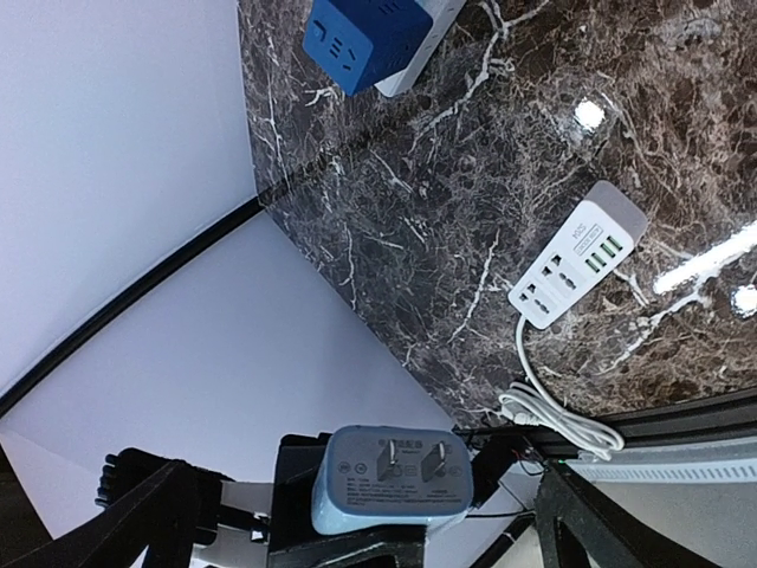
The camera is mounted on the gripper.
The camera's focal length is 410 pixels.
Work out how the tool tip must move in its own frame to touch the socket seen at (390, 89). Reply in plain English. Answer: The hand-frame displacement from the fingertips to the socket seen at (390, 89) is 1.8 cm to the right, 10.0 cm up and 29.5 cm forward.
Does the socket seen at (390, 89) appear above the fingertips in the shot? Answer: Yes.
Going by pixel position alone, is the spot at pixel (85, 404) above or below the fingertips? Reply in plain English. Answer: The spot at pixel (85, 404) appears above the fingertips in the photo.
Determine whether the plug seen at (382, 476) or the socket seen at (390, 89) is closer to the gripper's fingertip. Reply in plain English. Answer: Looking at the plug seen at (382, 476) and the socket seen at (390, 89), the one closer to the robot's fingers is the plug.
